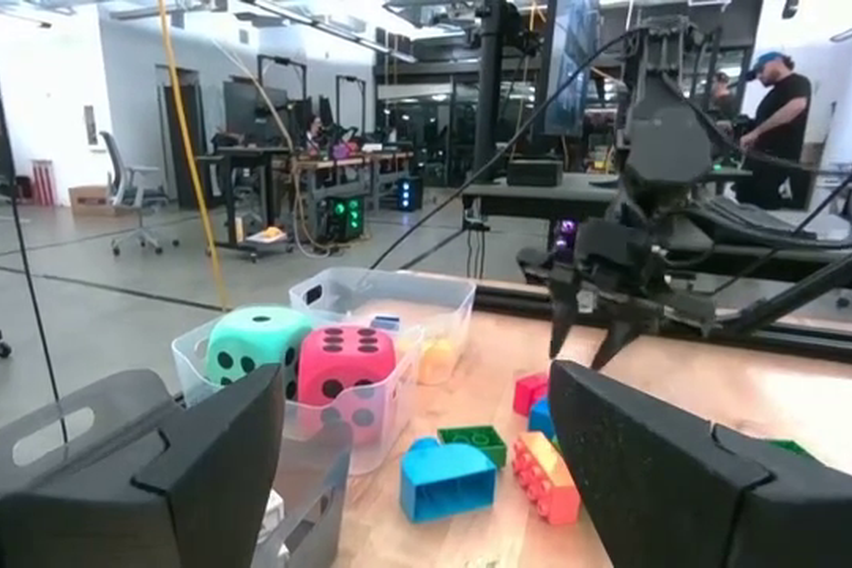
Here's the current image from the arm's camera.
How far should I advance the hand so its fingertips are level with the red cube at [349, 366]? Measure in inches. 10.1 inches or so.
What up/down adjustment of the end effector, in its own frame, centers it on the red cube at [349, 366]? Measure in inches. Move the gripper 5.4 inches down.
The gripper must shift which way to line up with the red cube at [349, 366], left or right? Pretty sure it's left.
